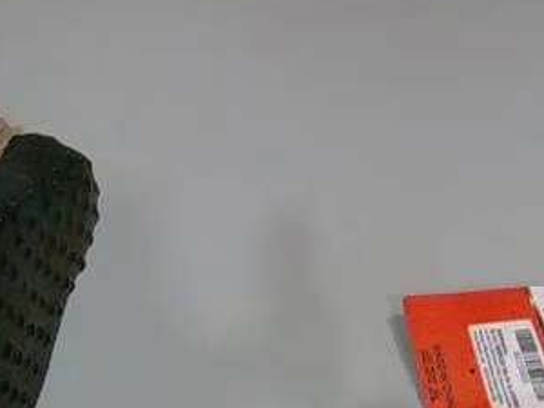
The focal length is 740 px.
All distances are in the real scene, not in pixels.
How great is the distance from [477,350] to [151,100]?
0.616 feet

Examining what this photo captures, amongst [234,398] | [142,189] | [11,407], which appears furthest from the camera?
[142,189]

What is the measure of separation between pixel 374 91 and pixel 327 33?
6.6cm

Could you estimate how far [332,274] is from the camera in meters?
0.245

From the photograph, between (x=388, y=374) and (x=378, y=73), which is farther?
(x=378, y=73)

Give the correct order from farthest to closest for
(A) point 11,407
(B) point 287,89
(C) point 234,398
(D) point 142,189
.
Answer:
(B) point 287,89, (D) point 142,189, (C) point 234,398, (A) point 11,407

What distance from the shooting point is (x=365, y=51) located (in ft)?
1.217

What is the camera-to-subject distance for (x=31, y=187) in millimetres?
81

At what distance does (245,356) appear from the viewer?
220 mm

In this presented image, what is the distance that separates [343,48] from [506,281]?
0.580 feet

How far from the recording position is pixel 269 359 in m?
0.219

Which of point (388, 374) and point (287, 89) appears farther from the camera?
point (287, 89)

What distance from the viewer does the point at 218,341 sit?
0.737 feet

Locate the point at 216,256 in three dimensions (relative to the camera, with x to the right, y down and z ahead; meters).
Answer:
(-0.019, 0.017, 0.253)

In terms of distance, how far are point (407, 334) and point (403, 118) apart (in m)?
0.123

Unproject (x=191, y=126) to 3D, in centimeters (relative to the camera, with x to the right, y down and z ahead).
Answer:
(-3.6, -3.5, 31.8)

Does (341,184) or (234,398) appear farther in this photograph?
(341,184)

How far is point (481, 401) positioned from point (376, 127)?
14.0 cm

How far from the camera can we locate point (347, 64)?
0.361 metres

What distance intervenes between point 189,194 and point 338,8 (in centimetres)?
18.8

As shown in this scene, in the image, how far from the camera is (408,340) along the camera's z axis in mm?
223

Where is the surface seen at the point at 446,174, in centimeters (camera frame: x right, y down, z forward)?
(6.9, -1.2, 28.7)

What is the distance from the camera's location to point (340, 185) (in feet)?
0.929
